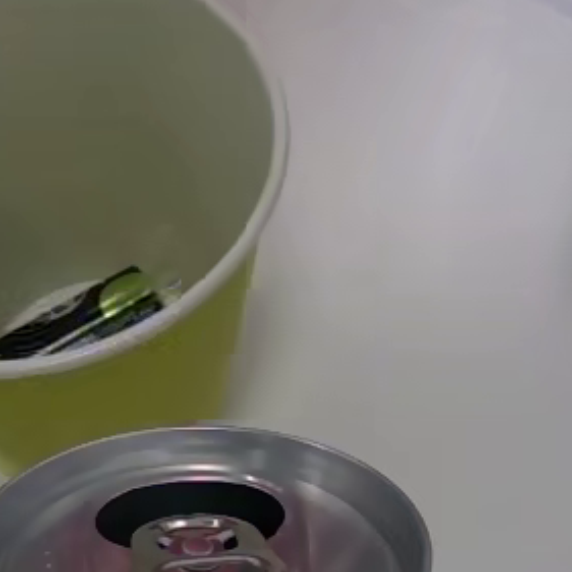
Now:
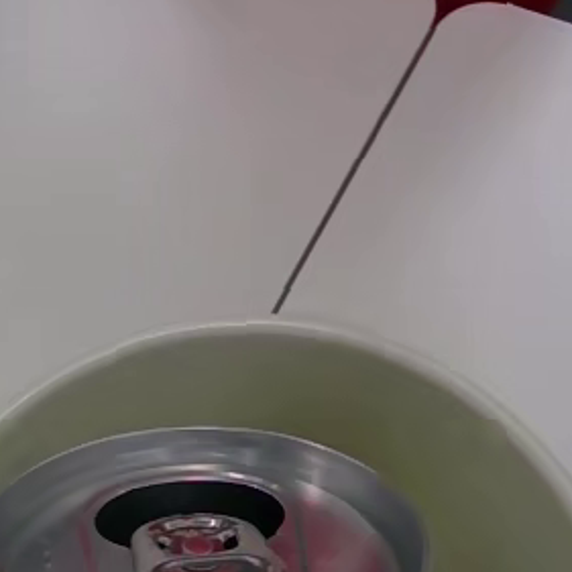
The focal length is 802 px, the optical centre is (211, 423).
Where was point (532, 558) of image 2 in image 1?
[222, 93]
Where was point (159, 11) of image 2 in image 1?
out of view
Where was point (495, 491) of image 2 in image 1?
[195, 54]
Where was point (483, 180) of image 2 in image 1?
[259, 14]
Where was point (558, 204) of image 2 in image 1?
[318, 27]
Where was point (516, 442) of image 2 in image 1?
out of view
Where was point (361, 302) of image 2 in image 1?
hidden
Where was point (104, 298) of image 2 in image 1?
out of view
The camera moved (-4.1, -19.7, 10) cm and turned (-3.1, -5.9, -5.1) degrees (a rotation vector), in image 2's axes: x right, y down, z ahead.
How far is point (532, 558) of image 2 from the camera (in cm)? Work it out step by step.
Same point in image 1: (222, 93)
Lens distortion: small
With the camera's turn undone = (222, 93) rotated by (3.1, 5.9, 5.1) degrees = (339, 44)
Disparity in y = 44 - 558 = -514 px
Pixels from centre = 44 - 423 = -379 px
Depth = (focal length · move down - pixels from centre · move ahead) / disparity = (802 · (-19.7) - (-379) · 10) / (-514) = (-15799.4 - (-3790)) / (-514) = -12009.4 / (-514) = 23.4 cm
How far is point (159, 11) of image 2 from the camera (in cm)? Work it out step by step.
Same point in image 1: out of view, so can't triangulate
Depth ≈ 57.9 cm
